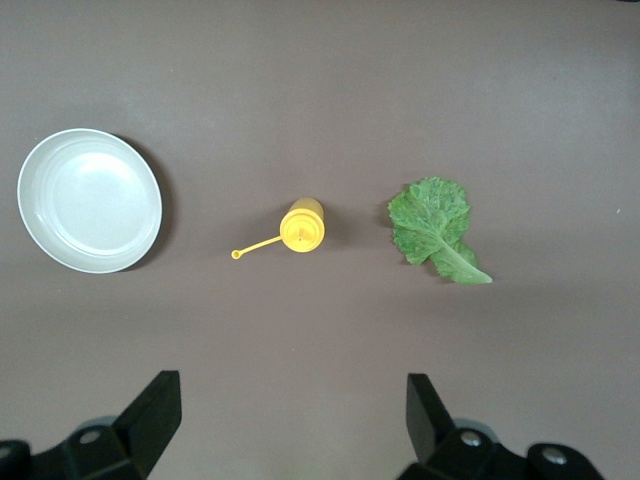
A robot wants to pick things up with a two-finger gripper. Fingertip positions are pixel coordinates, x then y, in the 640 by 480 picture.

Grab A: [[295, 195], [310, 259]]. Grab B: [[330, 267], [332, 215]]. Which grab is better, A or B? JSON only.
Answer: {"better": "A", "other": "slips"}

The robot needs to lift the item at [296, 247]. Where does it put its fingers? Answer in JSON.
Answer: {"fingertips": [[273, 217], [331, 238]]}

